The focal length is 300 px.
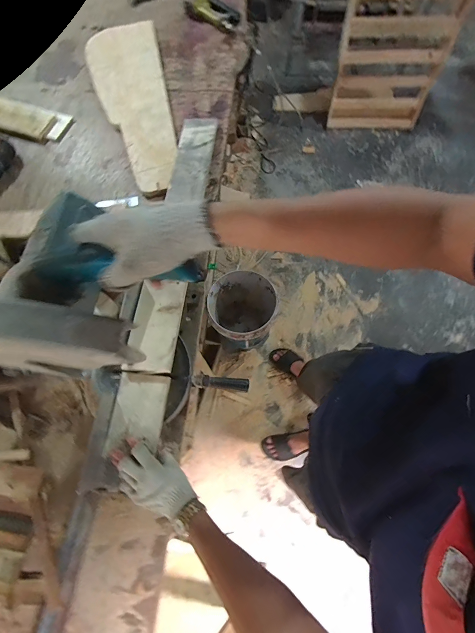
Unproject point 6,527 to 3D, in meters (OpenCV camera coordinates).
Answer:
(-0.449, 0.412, 0.582)

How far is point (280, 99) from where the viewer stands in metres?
1.722

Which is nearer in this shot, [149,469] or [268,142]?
[149,469]

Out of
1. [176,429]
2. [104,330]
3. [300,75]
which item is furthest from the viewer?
[300,75]

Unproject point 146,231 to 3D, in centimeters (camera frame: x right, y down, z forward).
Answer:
(-8.2, -7.7, 27.1)

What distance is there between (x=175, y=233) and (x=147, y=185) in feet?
2.196

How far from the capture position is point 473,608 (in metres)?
0.176

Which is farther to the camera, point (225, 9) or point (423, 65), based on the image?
point (423, 65)

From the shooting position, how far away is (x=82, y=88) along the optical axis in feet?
3.157

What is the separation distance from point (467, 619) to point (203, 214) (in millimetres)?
327

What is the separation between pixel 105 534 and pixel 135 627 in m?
0.158

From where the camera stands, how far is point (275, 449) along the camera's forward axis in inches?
48.84

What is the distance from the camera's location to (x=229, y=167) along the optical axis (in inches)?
64.41

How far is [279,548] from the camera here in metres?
1.144

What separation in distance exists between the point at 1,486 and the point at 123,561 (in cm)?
26.7

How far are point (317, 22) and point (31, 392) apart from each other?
2602 mm

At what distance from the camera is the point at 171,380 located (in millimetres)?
620

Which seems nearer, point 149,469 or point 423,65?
point 149,469

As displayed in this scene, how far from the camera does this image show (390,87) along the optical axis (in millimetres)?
1645

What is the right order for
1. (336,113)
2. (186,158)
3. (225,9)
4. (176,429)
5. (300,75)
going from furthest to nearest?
1. (300,75)
2. (336,113)
3. (225,9)
4. (186,158)
5. (176,429)

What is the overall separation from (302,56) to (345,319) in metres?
1.740

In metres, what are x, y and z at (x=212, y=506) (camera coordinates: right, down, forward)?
(-0.103, 0.772, 1.213)

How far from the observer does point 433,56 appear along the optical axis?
148.7 centimetres
